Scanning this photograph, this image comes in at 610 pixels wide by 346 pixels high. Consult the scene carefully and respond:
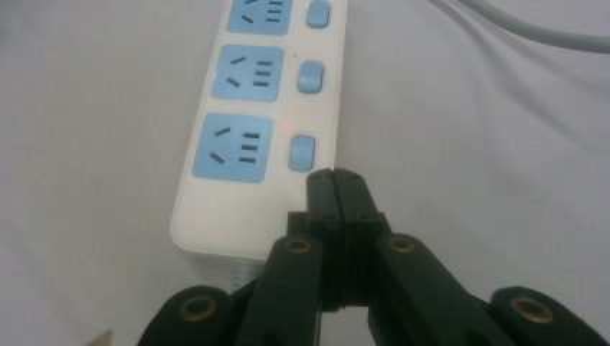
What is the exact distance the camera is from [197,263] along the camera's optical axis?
0.160 m

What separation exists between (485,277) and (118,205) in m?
0.197

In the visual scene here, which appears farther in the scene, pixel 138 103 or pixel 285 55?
pixel 138 103

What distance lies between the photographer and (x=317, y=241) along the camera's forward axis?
75 mm

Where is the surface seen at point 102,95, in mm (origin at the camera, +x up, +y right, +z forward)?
(48, -126, 194)

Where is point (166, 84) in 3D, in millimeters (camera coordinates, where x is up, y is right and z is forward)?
(55, -87, 196)

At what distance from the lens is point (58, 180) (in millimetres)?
176

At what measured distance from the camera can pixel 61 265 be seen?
6.32 inches

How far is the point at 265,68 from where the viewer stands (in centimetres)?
16.3

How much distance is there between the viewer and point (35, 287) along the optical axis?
0.515 ft

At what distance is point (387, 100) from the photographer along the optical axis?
0.620 feet

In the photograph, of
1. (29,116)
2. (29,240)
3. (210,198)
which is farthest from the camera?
(29,116)

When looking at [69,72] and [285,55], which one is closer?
[285,55]

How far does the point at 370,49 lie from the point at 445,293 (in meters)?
0.177

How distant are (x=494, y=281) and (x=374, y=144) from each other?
93 millimetres

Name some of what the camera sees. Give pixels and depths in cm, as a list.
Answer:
- blue switch (301,153): 14.7 cm
- strip (238,144): 14.9 cm

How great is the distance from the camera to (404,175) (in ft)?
0.570

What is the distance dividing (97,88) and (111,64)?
0.019 metres
